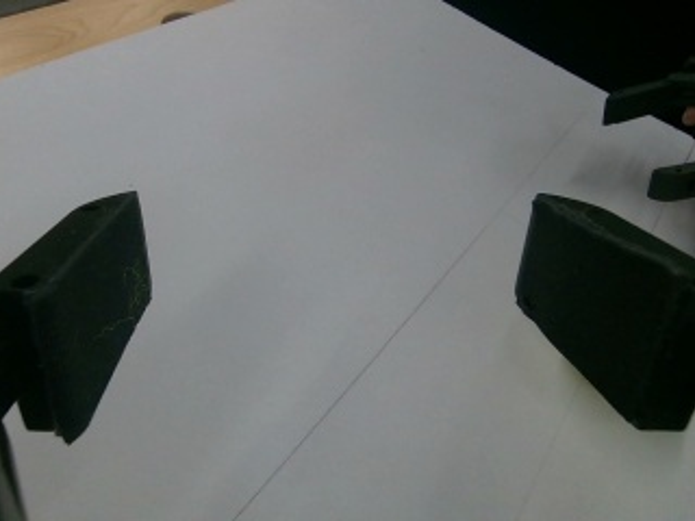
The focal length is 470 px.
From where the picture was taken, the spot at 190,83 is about 33.4 centimeters away.
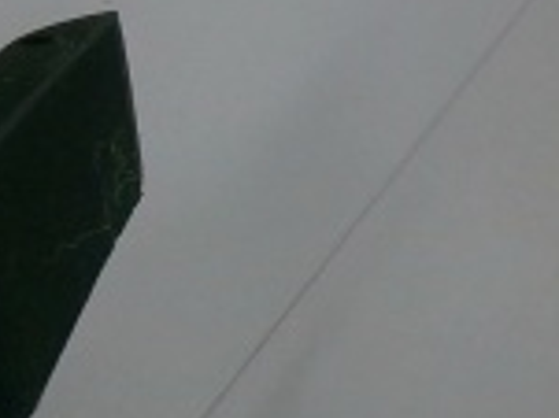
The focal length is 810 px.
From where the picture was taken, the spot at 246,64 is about 22.7 centimeters away.
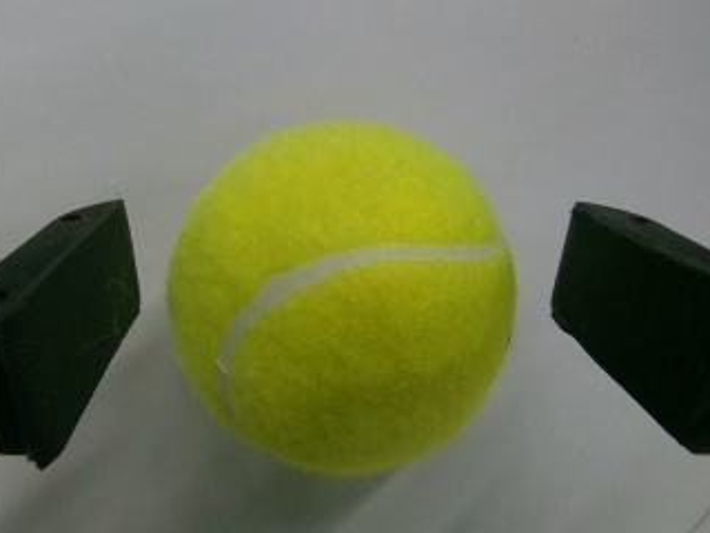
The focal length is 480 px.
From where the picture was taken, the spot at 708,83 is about 19.6 centimeters away.
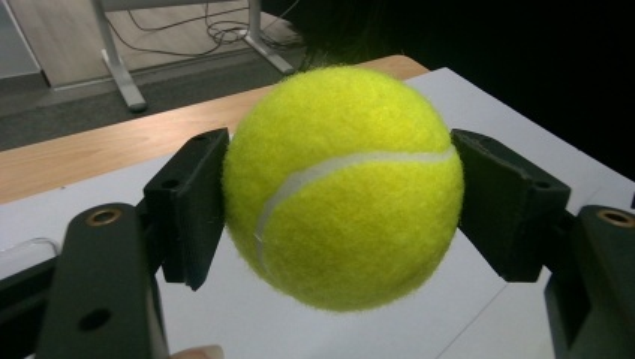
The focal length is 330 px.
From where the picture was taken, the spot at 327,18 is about 180.8 centimeters away.
